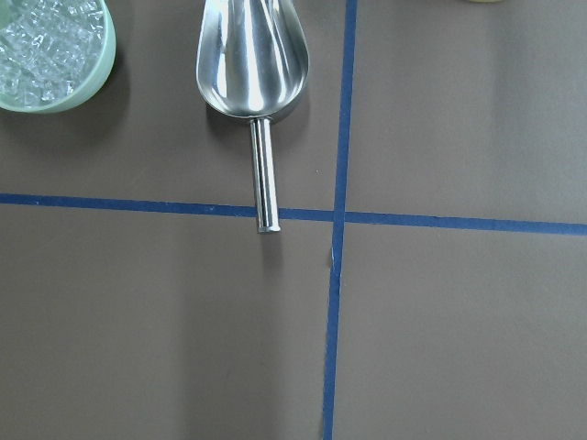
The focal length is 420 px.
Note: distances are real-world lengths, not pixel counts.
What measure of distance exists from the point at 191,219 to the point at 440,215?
22.9 centimetres

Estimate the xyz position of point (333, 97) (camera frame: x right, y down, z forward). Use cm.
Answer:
(3.6, -11.2, 39.3)

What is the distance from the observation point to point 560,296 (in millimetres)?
376

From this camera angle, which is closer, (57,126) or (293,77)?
(293,77)

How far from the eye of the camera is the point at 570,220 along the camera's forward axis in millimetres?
378

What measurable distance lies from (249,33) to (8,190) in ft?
0.899

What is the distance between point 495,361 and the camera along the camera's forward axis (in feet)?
1.237

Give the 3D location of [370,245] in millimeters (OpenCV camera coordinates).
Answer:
(69, 24, 387)

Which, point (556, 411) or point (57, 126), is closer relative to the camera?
point (556, 411)

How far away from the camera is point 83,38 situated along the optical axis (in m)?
0.369

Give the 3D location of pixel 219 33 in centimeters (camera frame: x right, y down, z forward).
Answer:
(-6.6, -16.3, 37.3)

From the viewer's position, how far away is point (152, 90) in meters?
0.403

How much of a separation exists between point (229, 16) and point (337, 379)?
339 mm

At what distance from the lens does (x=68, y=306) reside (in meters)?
0.400

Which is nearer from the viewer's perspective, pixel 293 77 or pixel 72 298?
pixel 293 77

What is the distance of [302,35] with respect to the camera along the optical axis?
0.360 meters

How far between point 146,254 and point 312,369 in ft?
0.615

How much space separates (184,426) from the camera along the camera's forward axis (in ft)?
1.281

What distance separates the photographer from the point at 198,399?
391mm

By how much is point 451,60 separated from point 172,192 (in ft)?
0.935

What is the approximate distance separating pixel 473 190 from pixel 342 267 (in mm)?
137
